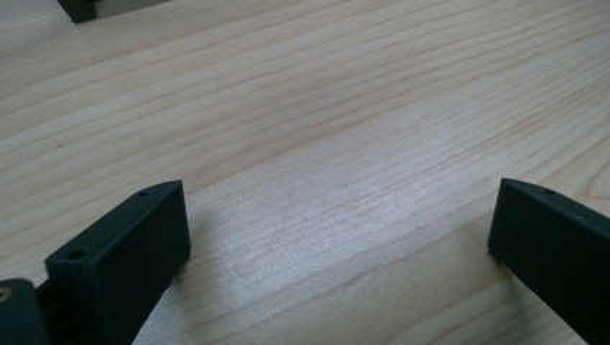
**Distance of the spot at pixel (366, 285) from the lens in mm?**
90 millimeters.

**Guess how far the spot at pixel (233, 283) is from the lens. (in mm)**
91 millimeters.

**How much farther from the camera is the spot at pixel (287, 127) than the spot at pixel (135, 273) in mm?**
53 millimeters.

**I want to know how far the spot at pixel (282, 153) is from the camera. (in mm)**
110 millimeters.

**camera to the spot at pixel (357, 306) distance pls
(in mm)**
88 millimeters.

**How far from the camera would you say the spot at pixel (32, 189) is in mm?**
104 millimeters.

